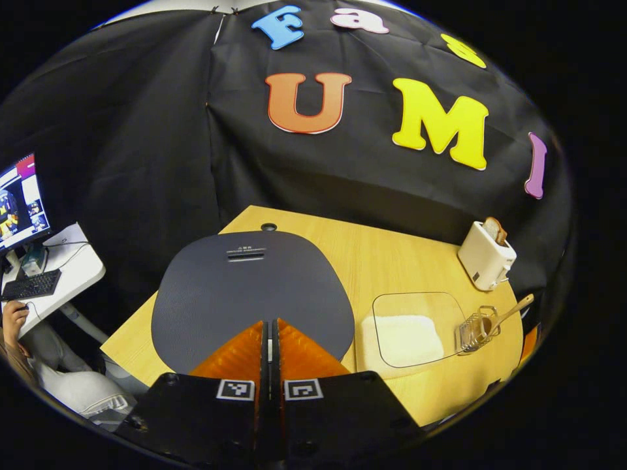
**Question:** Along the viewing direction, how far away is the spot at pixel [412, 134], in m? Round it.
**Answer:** 0.51m

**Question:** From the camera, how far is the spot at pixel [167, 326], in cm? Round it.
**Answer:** 12cm

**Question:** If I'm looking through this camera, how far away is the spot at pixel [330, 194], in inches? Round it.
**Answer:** 28in

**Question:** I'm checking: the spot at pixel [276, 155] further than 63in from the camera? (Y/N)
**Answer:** N

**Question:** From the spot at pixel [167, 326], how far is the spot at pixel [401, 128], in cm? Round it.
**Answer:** 71cm

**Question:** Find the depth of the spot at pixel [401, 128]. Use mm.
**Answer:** 511mm

